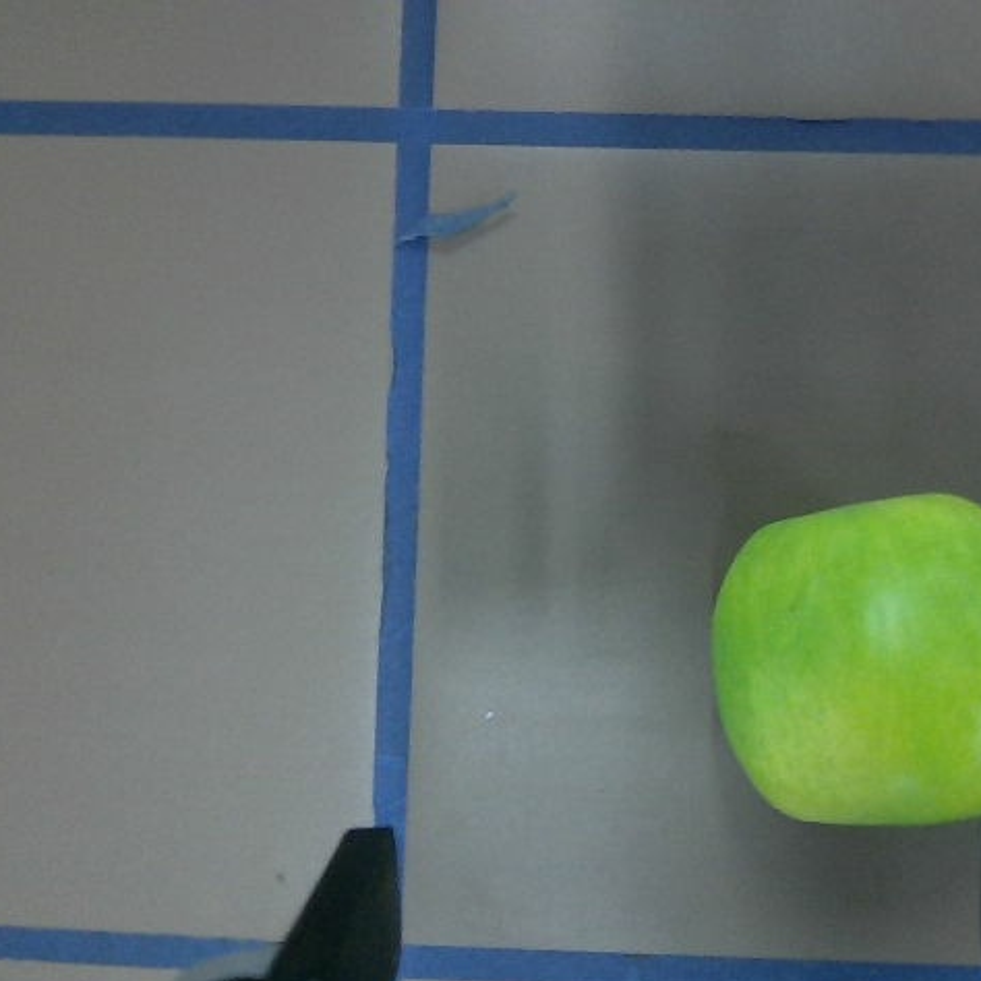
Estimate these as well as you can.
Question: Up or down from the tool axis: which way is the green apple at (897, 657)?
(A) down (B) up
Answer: (B)

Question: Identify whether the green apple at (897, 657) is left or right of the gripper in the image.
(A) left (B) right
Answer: (B)

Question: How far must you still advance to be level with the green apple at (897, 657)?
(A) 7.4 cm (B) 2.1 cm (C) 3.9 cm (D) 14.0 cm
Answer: (C)

